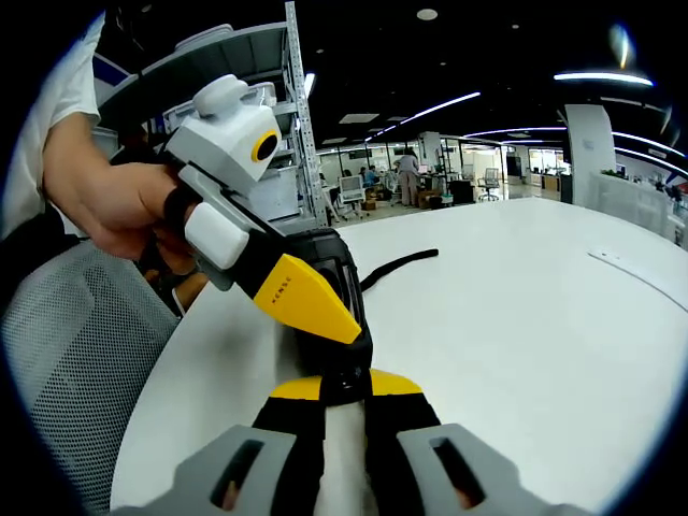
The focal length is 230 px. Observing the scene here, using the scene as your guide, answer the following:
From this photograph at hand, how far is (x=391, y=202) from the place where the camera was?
5098mm

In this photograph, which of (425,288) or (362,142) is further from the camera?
(362,142)

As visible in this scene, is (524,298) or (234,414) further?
(524,298)

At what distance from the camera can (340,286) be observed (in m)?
0.13

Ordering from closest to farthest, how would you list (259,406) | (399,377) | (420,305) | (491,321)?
(399,377), (259,406), (491,321), (420,305)

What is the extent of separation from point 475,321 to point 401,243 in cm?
22.5

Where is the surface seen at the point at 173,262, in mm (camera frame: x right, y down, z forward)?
(-131, -1, 134)

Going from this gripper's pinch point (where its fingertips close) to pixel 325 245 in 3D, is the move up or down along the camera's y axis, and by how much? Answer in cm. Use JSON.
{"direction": "up", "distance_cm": 7.3}

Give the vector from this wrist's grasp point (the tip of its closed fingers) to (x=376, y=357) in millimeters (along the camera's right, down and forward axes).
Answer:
(16, 2, 22)

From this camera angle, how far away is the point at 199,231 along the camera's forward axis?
93 millimetres

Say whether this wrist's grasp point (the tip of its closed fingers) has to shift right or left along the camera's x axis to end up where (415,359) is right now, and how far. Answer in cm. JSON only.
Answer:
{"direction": "right", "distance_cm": 4.1}

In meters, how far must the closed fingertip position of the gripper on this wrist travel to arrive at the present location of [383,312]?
0.08

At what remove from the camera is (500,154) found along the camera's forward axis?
4685mm

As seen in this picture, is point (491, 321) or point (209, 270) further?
point (491, 321)

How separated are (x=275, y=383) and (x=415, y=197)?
4.90 meters

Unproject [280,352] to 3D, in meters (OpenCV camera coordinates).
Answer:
(-0.054, 0.070, 0.167)

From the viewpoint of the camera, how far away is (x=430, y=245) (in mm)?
335

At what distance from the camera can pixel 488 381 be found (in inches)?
4.09

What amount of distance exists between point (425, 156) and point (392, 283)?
5.89 metres

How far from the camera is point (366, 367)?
0.12 m

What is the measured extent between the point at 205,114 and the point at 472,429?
24.1 cm

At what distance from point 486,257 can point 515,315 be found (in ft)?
0.43

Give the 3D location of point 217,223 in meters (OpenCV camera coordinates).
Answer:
(-0.062, -0.020, 0.095)

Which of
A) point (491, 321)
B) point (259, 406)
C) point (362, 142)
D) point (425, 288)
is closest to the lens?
point (259, 406)

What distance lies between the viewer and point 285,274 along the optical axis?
0.335 feet

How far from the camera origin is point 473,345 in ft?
0.44
